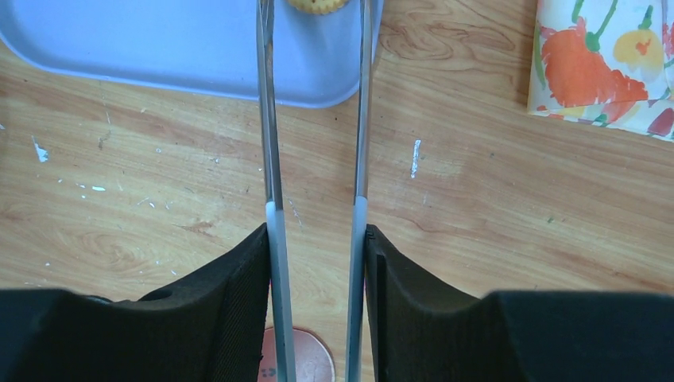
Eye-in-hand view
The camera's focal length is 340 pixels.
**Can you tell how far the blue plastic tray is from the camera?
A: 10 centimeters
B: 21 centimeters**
B: 21 centimeters

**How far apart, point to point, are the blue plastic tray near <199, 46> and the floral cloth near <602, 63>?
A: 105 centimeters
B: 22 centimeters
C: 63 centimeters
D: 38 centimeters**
B: 22 centimeters

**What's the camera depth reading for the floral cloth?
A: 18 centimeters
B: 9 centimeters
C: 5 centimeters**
A: 18 centimeters

